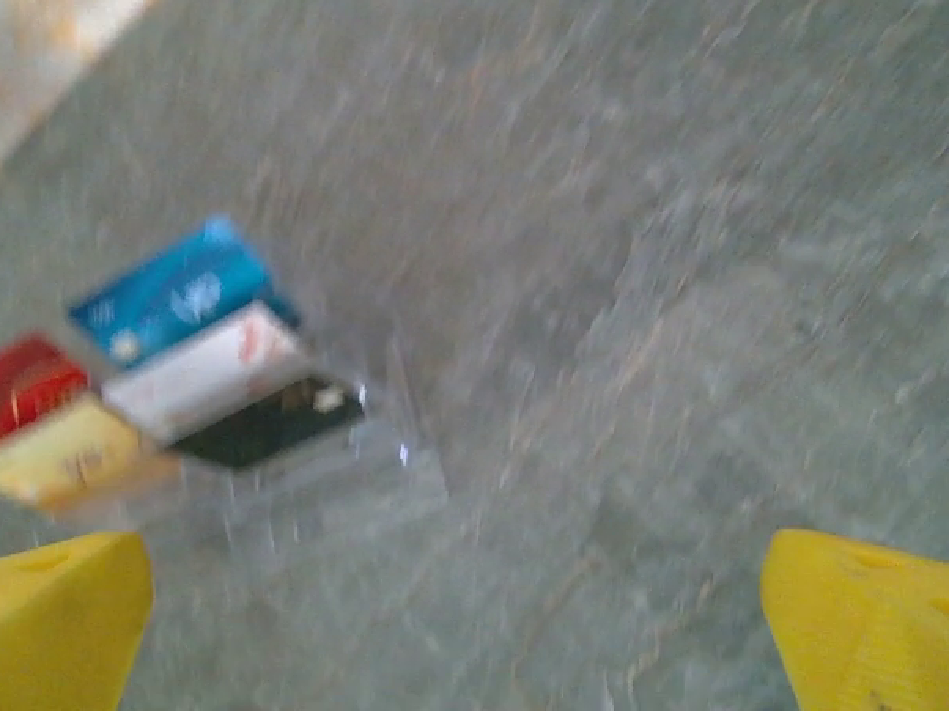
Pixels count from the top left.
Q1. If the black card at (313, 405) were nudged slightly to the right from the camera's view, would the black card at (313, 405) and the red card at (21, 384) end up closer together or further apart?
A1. further apart

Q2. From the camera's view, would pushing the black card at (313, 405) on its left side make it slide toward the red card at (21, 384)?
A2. no

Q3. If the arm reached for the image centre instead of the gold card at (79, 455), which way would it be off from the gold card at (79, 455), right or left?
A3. right

